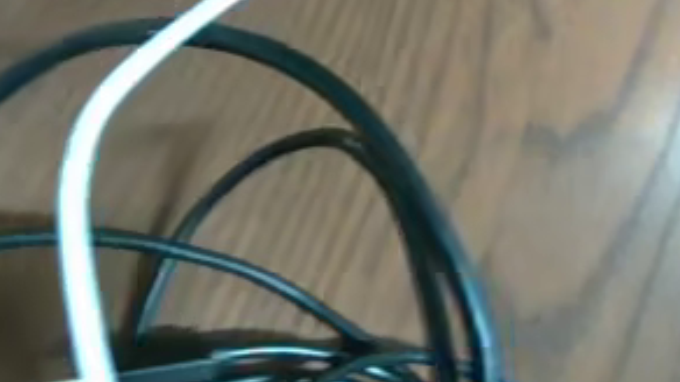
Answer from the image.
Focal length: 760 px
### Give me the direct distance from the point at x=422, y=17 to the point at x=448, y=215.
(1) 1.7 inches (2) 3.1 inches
(2)

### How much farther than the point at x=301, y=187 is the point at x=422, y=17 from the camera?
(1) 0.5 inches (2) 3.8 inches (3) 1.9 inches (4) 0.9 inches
(3)

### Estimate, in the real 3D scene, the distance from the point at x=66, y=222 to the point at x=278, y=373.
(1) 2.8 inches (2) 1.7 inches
(1)

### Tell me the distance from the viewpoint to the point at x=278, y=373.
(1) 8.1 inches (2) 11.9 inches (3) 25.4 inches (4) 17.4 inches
(1)

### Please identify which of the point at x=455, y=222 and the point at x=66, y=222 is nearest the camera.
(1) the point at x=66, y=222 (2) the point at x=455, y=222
(1)

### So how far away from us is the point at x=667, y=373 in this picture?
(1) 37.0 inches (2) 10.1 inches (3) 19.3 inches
(2)

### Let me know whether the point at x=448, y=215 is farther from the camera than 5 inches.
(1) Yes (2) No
(1)

